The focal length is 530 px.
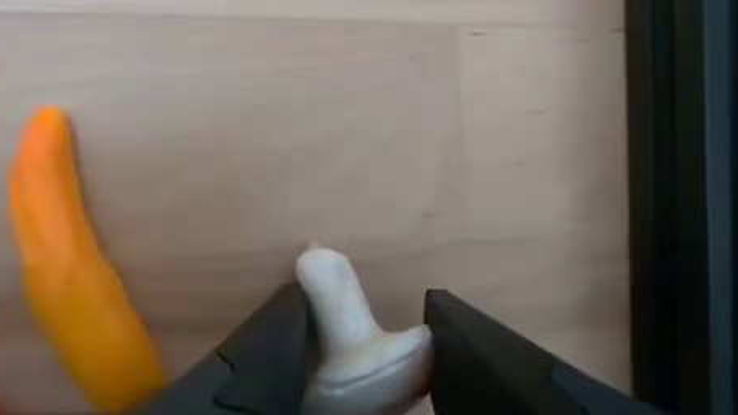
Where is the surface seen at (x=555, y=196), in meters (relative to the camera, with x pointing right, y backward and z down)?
(0.041, -0.121, -0.002)

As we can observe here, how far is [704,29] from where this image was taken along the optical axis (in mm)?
117

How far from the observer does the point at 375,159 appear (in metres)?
0.11

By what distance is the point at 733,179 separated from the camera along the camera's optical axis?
11.9 centimetres

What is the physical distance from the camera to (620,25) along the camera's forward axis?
0.409 feet

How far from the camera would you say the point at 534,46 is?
0.12 meters

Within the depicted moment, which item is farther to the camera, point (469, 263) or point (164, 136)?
point (469, 263)

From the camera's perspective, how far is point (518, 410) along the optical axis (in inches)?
2.64

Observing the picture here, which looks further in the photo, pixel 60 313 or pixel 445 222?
pixel 445 222

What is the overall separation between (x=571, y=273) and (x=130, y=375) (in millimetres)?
95

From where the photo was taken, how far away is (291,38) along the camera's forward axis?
100 millimetres

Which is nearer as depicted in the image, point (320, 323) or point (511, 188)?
point (320, 323)

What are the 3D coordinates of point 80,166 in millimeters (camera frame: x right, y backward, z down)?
(-50, -88, -7)

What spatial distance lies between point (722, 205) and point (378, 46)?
0.267 feet

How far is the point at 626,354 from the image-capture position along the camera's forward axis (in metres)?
0.13

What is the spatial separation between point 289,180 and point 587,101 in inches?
2.76

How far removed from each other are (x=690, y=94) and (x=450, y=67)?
0.06 metres

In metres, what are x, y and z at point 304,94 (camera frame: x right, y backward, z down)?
(-0.013, -0.101, -0.022)

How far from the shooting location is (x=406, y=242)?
4.31 inches

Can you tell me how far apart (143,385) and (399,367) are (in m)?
0.04
